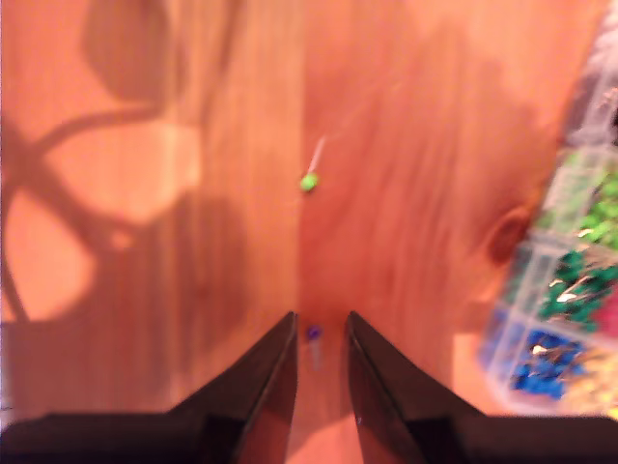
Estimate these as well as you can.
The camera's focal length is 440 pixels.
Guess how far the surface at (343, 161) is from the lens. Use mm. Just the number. 128
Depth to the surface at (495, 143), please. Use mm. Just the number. 131
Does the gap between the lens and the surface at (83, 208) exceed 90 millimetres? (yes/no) yes
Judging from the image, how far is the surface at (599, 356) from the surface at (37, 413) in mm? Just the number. 170
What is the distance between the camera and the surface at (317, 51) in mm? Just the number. 124
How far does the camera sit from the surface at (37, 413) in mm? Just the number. 133
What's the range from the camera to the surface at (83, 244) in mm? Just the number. 126
